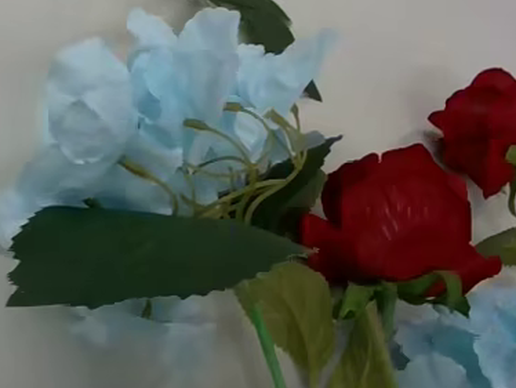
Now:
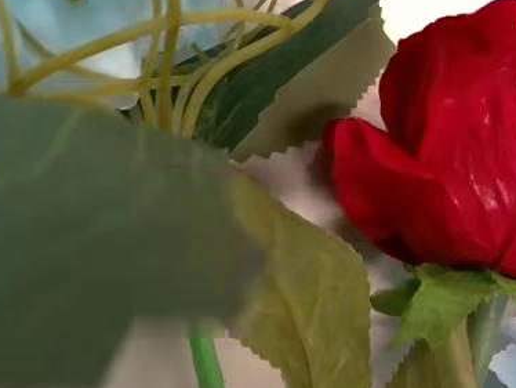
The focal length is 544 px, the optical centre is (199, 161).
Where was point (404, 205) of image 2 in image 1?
[338, 252]
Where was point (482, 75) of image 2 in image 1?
[363, 190]
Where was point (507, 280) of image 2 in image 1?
[387, 281]
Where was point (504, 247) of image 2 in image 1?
[383, 265]
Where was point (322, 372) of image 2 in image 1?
[310, 342]
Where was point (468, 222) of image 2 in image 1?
[366, 256]
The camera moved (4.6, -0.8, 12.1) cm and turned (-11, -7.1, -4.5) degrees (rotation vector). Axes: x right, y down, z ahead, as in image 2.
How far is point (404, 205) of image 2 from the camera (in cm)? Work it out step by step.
Same point in image 1: (338, 252)
Lens distortion: small
Without the rotation = (338, 252) rotated by (11, 7.1, 4.5) degrees = (406, 162)
Parallax in y = 162 - 205 = -43 px
Pixels from centre = 162 - 161 = 1 px
Depth = (focal length * move down - pixels from centre * move ahead) / parallax = (544 * (-0.8) - 1 * 12.1) / (-43) = (-435.2 - 12.1) / (-43) = -447.3 / (-43) = 10.4 cm
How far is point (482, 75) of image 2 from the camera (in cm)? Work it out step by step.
Same point in image 1: (363, 190)
Lens distortion: small
Without the rotation = (363, 190) rotated by (11, 7.1, 4.5) degrees = (442, 100)
Parallax in x = 442 - 482 = -40 px
Pixels from centre = 442 - 199 = 243 px
Depth = (focal length * move right - pixels from centre * move ahead) / parallax = (544 * 4.6 - 243 * 12.1) / (-40) = (2502.4 - 2940.3) / (-40) = -437.9 / (-40) = 10.9 cm
